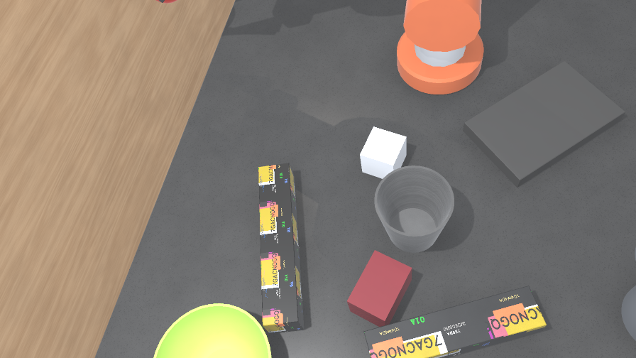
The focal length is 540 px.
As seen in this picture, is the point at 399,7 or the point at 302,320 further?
the point at 399,7

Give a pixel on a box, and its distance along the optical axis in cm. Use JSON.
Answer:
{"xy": [280, 251], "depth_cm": 66.9}

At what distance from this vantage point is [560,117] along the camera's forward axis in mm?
725

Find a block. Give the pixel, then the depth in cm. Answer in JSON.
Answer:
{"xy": [380, 289], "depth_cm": 62.4}

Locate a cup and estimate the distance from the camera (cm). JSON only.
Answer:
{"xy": [414, 207], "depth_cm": 71.0}

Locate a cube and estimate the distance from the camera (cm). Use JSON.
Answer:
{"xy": [382, 153], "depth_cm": 70.9}

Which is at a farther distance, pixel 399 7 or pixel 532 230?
pixel 399 7

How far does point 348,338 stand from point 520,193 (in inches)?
11.48

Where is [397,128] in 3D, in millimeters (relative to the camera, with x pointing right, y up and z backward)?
(115, 72, -779)

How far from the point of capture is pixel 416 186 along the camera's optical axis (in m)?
0.674

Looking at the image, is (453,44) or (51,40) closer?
(51,40)

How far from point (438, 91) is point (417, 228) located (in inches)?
8.52

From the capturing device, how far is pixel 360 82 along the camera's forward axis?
0.830m

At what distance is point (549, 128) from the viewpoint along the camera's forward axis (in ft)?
2.360

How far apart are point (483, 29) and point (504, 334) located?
48.0 centimetres

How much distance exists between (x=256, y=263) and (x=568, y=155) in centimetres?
44.0

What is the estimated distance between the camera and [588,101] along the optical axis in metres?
0.731

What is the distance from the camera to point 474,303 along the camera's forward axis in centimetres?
61.3

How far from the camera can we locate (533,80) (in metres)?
0.759

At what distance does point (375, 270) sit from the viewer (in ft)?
2.086

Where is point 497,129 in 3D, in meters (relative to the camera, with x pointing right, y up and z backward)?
(0.244, 0.067, -0.730)
